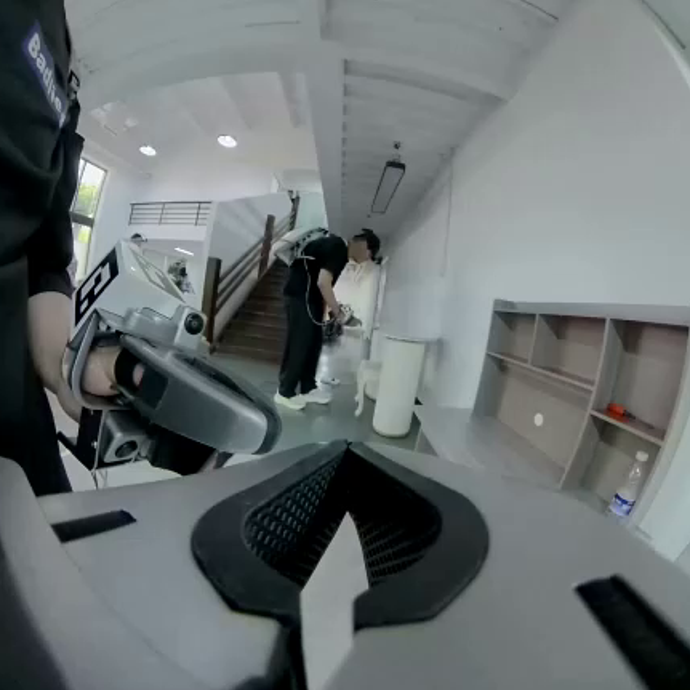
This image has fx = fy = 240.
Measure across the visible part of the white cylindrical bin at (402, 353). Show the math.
Real size ~ 26.8 cm
Opposite edges: (379, 383), (417, 388)
Apparent size = sqrt((417 - 379)**2 + (388 - 383)**2) = 38 px
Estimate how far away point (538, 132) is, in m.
0.871
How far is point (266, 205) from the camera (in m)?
4.077
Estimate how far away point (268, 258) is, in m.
4.258
